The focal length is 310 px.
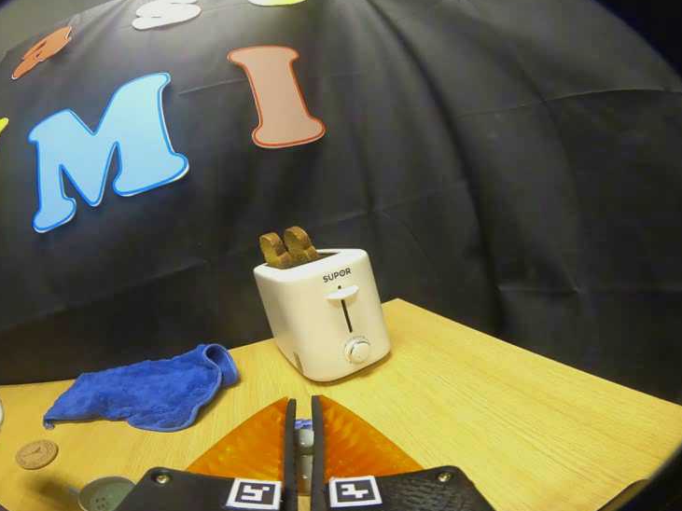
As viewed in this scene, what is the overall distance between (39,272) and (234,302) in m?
0.395

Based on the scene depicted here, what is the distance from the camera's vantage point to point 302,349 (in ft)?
1.038

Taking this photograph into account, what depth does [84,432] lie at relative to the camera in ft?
0.696

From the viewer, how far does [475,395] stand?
0.227m

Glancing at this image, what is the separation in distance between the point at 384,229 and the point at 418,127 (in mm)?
245

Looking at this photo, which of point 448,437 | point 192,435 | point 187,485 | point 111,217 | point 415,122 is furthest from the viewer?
point 415,122

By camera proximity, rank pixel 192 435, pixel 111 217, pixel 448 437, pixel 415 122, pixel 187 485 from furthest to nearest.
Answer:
pixel 415 122 > pixel 111 217 > pixel 192 435 > pixel 448 437 > pixel 187 485

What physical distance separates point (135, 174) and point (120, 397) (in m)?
0.411

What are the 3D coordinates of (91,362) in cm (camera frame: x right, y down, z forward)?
(-46.3, 22.8, 38.5)

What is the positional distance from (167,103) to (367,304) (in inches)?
21.01

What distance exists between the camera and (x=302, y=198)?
1.786 ft

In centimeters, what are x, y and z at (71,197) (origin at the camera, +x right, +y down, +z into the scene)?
(-46.4, -12.9, 35.8)

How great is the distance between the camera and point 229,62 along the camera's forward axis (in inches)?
18.83

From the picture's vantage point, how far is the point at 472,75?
0.411 m

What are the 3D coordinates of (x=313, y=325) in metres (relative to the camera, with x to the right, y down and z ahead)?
(-0.027, 0.084, 0.306)

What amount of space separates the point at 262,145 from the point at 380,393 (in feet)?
1.616

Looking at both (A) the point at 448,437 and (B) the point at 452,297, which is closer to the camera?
(A) the point at 448,437

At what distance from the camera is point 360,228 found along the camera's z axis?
0.590m

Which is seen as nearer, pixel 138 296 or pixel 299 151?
pixel 138 296

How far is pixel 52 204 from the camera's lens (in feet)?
1.114

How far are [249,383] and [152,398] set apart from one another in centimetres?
13.8

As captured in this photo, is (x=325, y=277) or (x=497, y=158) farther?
(x=497, y=158)

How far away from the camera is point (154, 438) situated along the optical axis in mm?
224
